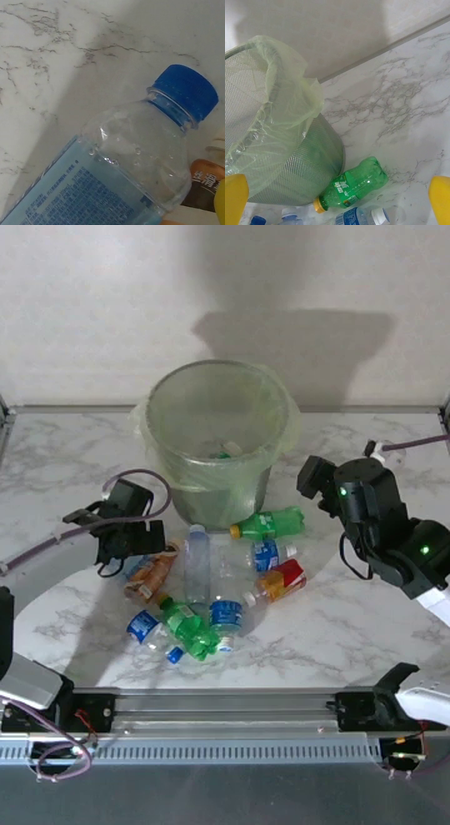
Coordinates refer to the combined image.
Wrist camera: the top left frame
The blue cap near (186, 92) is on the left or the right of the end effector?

From the hand's current position, the blue cap near (186, 92) is to the right.

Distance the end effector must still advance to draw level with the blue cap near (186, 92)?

Depth-wise, along the approach, the blue cap near (186, 92) lies in front of the fingers by 4.4 cm.

